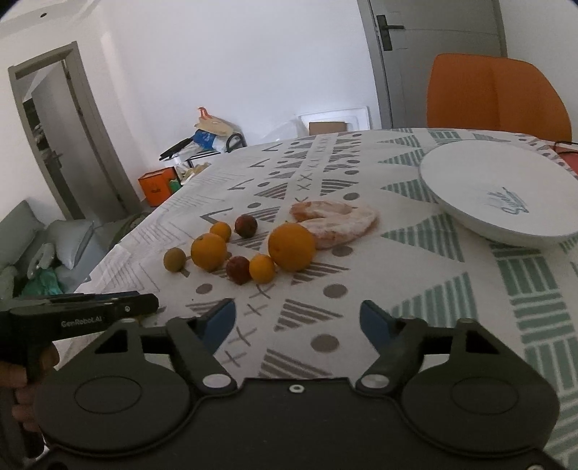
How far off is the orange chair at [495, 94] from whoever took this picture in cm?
53.9 cm from the camera.
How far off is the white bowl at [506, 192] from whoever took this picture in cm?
24.5 cm from the camera.
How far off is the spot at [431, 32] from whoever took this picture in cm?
107.8 cm from the camera.
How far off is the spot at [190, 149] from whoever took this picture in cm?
191.7 cm from the camera.
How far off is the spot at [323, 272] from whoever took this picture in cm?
23.2 cm from the camera.
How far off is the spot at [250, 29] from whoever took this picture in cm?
139.0 cm from the camera.
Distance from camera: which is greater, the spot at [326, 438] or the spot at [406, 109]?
I think the spot at [406, 109].
